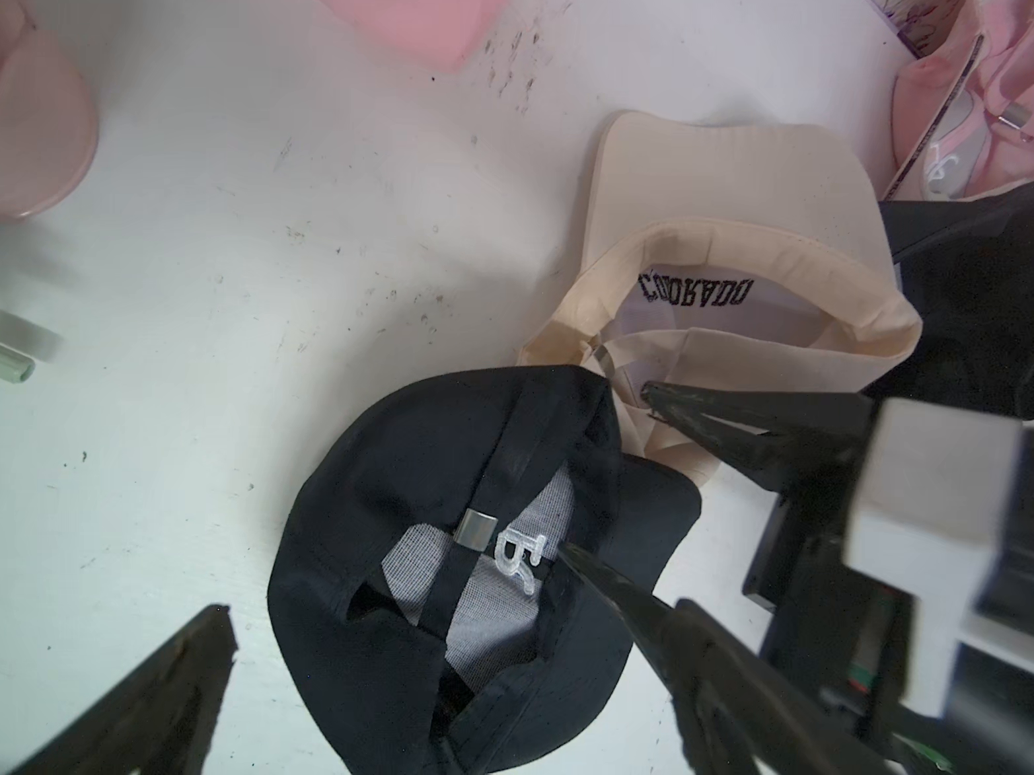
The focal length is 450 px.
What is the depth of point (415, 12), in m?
0.201
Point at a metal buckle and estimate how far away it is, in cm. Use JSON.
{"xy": [474, 532], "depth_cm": 21.2}
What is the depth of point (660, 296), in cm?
30.8
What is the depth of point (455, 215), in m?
0.265
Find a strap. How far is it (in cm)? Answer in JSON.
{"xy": [511, 456], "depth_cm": 19.9}
